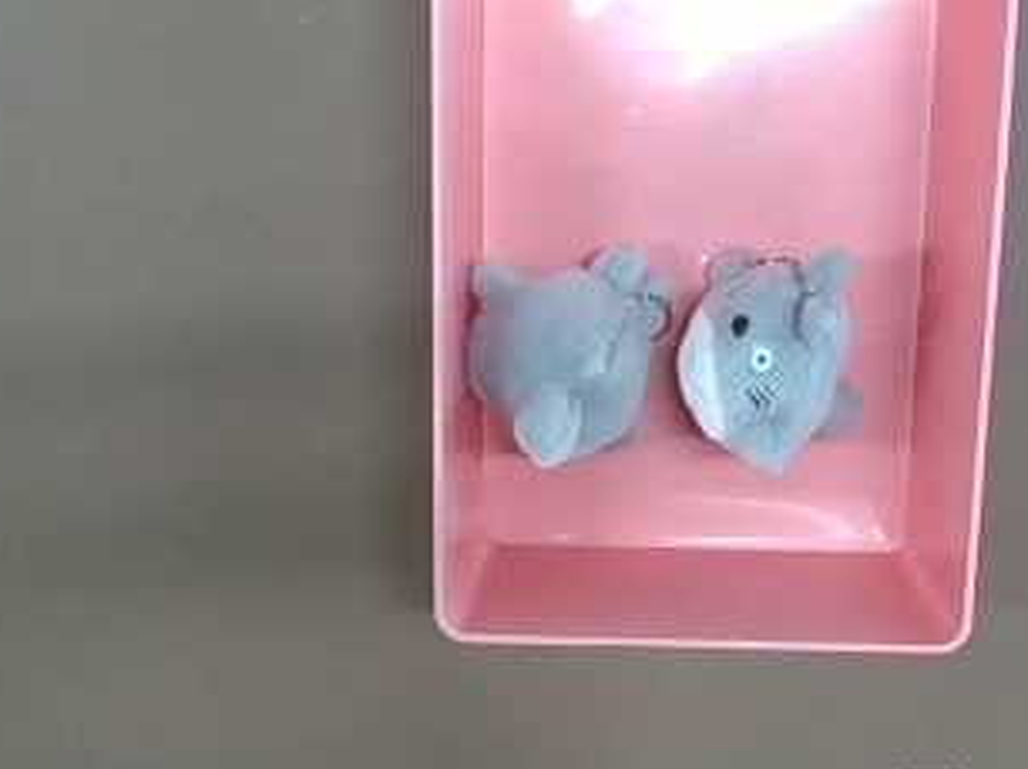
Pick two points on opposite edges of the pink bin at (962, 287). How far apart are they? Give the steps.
True span: about 24.8 cm
Edge pixels: (436, 275), (997, 284)
Span in the image = sqrt((997 - 436)^2 + (284 - 275)^2) = 561 px
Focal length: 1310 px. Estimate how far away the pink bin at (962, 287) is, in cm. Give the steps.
Distance from the camera = focal length * true span / span in the image = 1310 * 24.8 / 561 = 57.9 cm
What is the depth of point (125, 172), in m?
0.649
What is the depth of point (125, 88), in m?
0.641
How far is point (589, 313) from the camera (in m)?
0.597
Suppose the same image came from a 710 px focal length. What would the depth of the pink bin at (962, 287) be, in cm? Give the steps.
Distance from the camera = focal length * true span / span in the image = 710 * 24.8 / 561 = 31.4 cm
